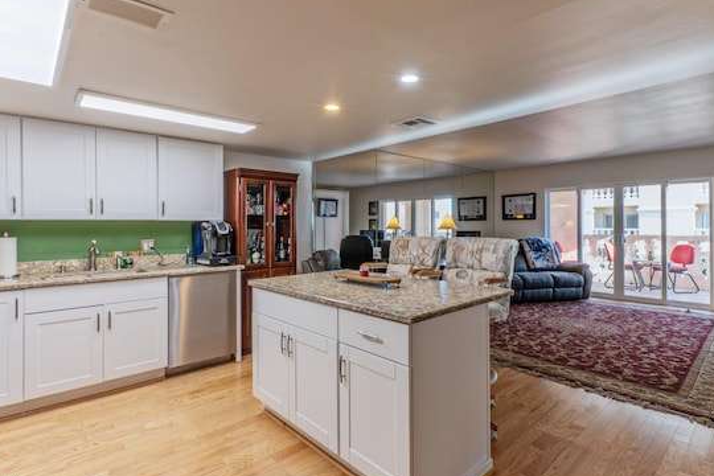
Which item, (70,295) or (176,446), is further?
(70,295)

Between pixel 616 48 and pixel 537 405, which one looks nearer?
pixel 616 48

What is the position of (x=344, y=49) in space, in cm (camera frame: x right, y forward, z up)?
(-7, 213, 108)

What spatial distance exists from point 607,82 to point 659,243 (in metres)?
4.66

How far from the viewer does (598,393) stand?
2983mm

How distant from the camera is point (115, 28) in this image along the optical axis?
1819mm

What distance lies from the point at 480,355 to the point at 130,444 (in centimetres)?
218

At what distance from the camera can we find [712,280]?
18.8 ft

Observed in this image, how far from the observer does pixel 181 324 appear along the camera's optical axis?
3.48 metres

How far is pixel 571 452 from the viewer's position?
2248 millimetres

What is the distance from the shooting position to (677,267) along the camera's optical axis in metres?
6.12

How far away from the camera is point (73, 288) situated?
291cm

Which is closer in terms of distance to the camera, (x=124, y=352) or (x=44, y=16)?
(x=44, y=16)

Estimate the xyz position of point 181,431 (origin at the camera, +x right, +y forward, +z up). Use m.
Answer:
(-1.15, 2.50, -1.27)

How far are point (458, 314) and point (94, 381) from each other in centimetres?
292

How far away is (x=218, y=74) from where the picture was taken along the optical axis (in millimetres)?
2422

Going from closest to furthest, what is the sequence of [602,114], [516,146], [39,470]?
[39,470]
[602,114]
[516,146]

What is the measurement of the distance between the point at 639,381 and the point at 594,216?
4.50 metres

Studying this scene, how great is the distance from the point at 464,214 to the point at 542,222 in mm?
1560

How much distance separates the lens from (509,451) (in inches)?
89.0

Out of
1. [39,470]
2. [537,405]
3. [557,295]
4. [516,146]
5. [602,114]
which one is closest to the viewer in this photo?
[39,470]

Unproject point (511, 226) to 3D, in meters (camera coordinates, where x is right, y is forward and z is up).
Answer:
(3.17, 7.87, 0.24)

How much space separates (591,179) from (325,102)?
18.7 feet
